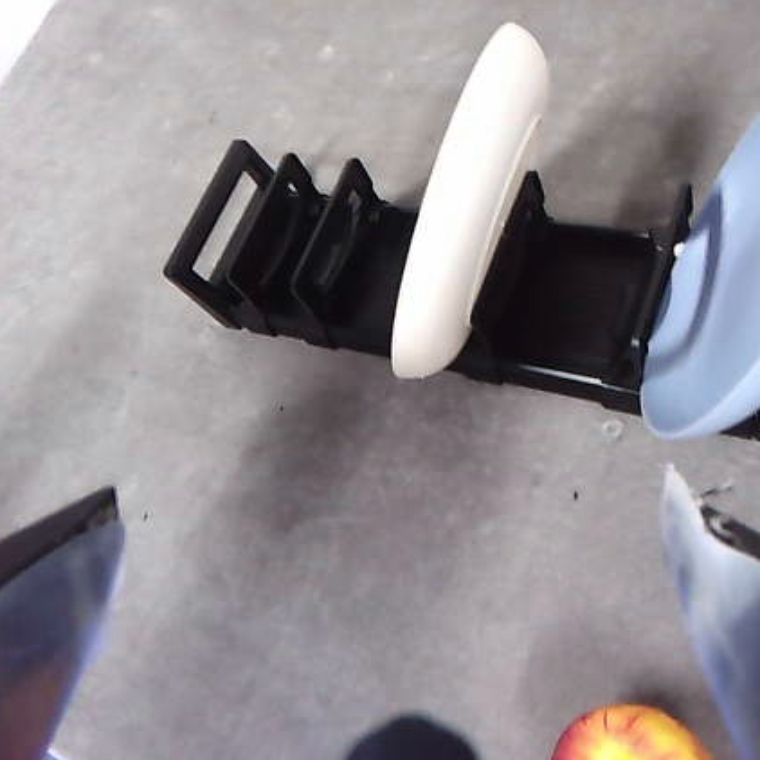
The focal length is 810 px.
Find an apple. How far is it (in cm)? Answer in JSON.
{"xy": [633, 751], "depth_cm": 34.2}
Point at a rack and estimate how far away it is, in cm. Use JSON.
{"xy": [352, 269], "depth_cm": 57.4}
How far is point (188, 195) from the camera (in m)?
0.715
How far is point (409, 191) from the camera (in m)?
0.618
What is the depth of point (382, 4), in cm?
73.2
